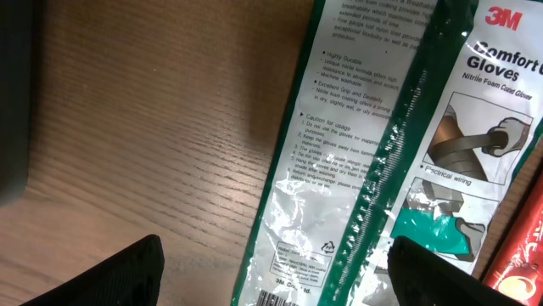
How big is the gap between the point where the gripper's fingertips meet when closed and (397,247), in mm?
42

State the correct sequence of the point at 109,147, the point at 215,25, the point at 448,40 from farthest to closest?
the point at 109,147
the point at 215,25
the point at 448,40

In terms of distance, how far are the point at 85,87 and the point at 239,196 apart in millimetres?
115

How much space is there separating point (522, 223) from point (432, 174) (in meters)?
0.062

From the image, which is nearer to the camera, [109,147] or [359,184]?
[359,184]

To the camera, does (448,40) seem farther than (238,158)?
No

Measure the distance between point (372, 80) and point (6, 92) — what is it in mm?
199

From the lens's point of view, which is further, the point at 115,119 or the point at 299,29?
the point at 115,119

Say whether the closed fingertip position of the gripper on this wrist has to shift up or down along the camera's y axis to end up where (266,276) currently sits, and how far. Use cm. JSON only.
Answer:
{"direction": "down", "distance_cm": 4.4}

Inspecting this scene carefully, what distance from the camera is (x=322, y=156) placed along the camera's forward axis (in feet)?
0.501

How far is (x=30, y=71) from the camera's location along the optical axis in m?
0.166

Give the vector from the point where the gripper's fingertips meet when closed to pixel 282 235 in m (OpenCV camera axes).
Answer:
(0.006, 0.015, 0.071)

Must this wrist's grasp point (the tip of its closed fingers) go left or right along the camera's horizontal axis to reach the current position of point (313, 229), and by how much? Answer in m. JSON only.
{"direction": "right", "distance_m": 0.024}

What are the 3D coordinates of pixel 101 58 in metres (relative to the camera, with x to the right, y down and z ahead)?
(-0.102, -0.056, 0.162)

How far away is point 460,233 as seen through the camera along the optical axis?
0.496ft

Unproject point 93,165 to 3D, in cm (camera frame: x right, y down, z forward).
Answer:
(-11.8, 0.8, 17.8)

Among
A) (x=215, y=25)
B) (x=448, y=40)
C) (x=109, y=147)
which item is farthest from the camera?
(x=109, y=147)

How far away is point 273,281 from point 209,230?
0.173 ft

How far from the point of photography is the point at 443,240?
0.153 metres

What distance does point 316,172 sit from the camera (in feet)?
0.509

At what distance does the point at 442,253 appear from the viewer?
15.5cm

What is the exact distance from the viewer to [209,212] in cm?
17.8

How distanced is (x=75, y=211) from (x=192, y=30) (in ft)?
0.479

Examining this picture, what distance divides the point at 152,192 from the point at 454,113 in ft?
0.594

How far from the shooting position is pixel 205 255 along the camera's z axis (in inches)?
7.31

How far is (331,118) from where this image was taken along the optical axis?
0.482 feet

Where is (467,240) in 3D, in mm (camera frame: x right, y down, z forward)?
(108, 49, 152)
